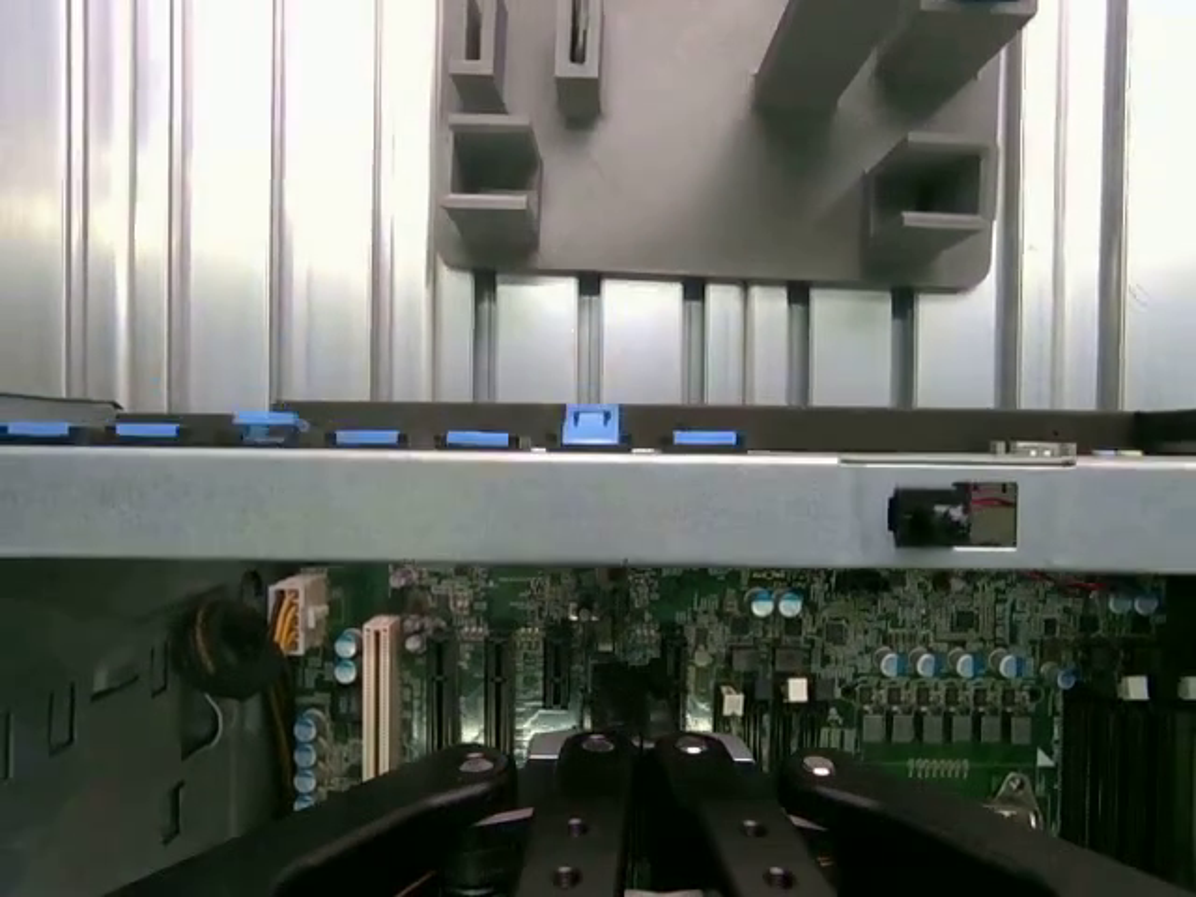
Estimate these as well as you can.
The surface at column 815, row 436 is 1.7 centimeters above the table.
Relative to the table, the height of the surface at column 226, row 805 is 5.2 centimeters.
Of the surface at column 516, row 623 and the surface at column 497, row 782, the surface at column 497, row 782 is higher.
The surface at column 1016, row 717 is 2.9 centimeters above the table.
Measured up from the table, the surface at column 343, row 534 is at 17.0 centimeters.
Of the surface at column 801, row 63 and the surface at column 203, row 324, the surface at column 203, row 324 is lower.
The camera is 28.1 centimeters above the table.
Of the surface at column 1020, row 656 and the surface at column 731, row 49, the surface at column 731, row 49 is lower.
